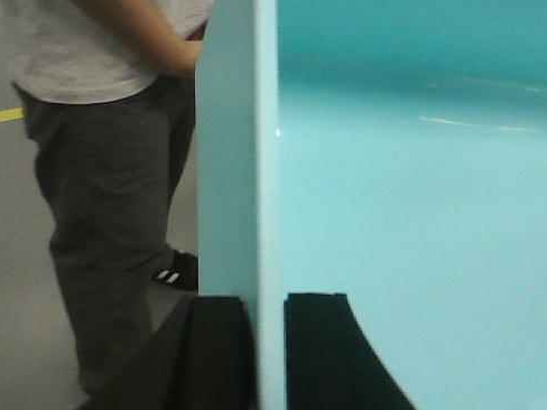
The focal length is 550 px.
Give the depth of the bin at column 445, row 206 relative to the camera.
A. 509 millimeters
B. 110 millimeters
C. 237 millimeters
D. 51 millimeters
C
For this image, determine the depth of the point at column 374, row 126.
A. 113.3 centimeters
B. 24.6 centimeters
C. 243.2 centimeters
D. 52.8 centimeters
B
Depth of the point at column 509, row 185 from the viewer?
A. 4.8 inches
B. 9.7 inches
B
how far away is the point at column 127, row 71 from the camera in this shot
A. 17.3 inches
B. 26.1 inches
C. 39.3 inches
B
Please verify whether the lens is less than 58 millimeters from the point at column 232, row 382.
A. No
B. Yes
A
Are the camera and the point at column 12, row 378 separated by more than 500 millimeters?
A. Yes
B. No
A
